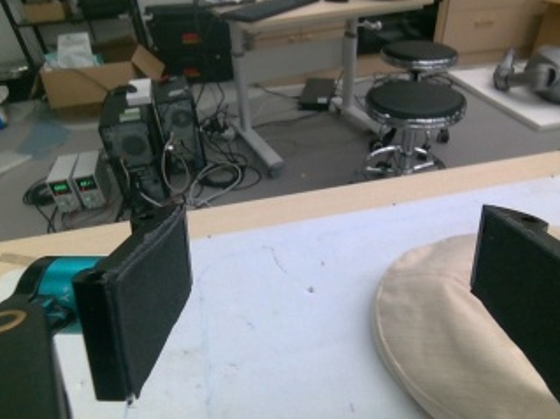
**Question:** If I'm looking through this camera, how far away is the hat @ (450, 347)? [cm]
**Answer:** around 22.1 centimeters

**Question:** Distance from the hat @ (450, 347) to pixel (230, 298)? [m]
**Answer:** around 0.175 meters

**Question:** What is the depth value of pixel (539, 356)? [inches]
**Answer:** around 3.0 inches

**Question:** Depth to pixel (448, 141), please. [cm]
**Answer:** around 188.3 centimeters

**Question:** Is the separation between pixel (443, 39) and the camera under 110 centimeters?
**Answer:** nope

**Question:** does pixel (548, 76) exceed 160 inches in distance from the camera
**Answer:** nope

